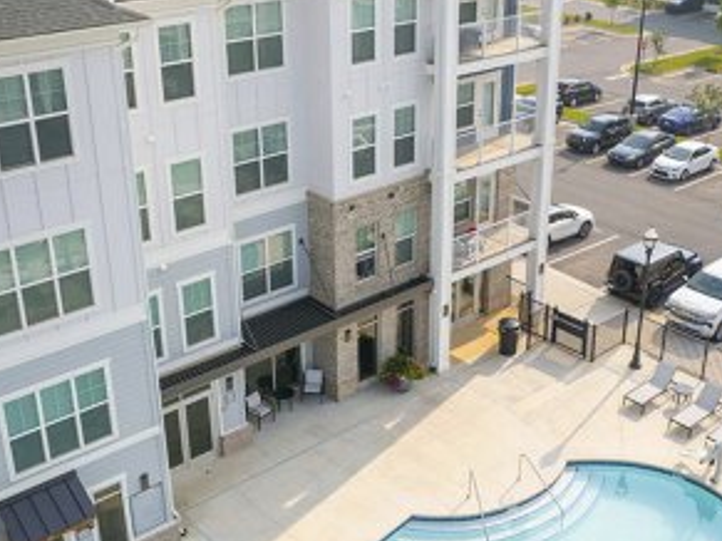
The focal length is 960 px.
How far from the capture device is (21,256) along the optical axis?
53.1ft

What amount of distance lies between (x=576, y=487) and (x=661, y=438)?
2931mm

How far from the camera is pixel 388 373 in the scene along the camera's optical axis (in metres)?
24.9

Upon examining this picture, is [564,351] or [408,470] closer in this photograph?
[408,470]

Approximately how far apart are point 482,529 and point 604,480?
143 inches

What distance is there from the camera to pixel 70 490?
1792cm

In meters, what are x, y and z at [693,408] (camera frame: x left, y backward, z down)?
(-8.28, -23.77, 3.42)

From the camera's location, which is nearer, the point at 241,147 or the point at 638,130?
the point at 241,147

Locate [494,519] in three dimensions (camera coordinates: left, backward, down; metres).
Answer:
(-2.89, -20.79, 5.35)

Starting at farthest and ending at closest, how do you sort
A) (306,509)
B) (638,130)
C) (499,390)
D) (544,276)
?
1. (638,130)
2. (544,276)
3. (499,390)
4. (306,509)

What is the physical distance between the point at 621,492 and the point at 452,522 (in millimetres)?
4279

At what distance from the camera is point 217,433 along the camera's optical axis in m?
22.6

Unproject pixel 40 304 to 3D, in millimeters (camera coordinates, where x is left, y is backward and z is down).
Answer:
(5518, -16737, 567)

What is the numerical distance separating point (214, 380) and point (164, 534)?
3545 millimetres

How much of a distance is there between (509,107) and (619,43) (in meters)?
40.1

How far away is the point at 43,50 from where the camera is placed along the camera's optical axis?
15.0 m

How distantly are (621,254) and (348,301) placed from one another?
36.0 ft

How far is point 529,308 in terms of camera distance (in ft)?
89.5

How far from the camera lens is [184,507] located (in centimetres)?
2112

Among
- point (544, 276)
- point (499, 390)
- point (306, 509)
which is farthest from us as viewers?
point (544, 276)

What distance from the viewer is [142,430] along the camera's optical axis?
19.0 meters

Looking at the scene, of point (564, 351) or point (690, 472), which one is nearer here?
point (690, 472)

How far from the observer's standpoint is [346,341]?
2412cm
